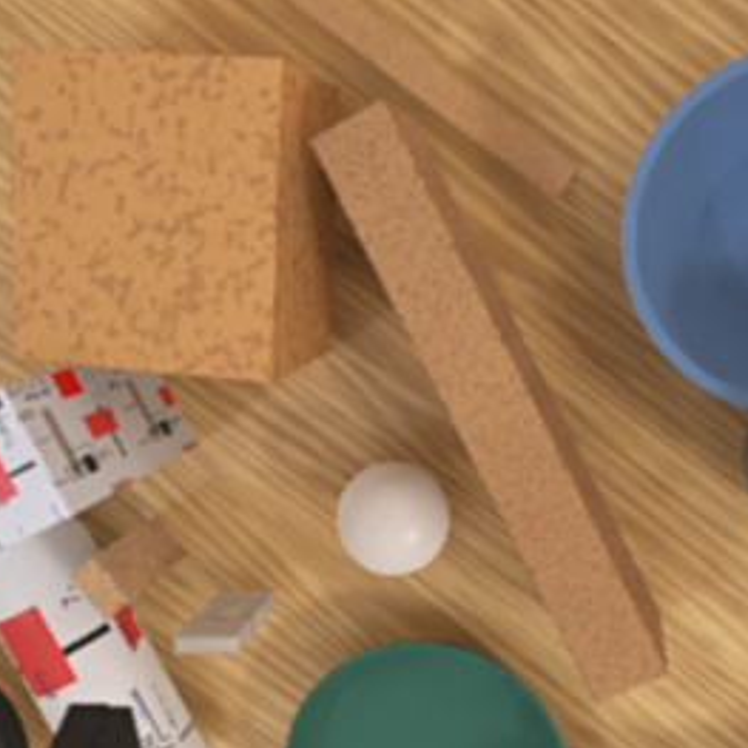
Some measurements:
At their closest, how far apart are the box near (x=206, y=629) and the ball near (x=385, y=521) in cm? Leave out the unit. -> 4.5
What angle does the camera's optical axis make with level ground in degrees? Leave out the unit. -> 76
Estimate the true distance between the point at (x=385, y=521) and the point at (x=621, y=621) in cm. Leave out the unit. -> 9.1
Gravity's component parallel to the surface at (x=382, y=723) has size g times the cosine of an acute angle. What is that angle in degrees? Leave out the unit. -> 90
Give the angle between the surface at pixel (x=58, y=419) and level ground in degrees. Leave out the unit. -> 90
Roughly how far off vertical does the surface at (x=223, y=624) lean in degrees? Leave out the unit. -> 1
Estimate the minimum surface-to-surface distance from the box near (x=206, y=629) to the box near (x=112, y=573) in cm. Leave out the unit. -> 2.0
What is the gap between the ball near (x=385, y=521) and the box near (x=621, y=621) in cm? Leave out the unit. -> 2.4
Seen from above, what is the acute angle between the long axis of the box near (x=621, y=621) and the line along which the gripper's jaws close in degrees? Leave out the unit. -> 63
